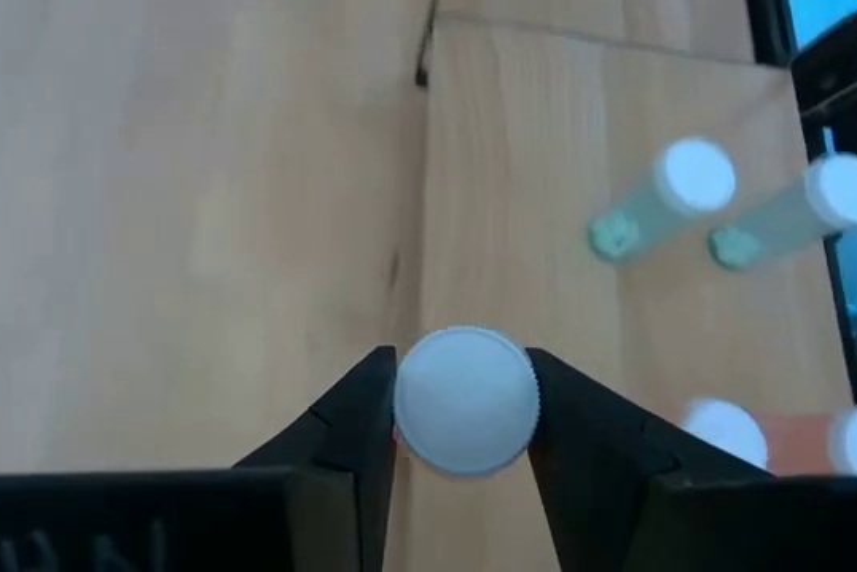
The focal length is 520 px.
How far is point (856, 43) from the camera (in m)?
0.28
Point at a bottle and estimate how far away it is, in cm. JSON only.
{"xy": [687, 187], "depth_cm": 17.2}
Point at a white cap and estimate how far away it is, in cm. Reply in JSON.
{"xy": [467, 394], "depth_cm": 9.3}
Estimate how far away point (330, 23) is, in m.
0.29
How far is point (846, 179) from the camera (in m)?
0.18
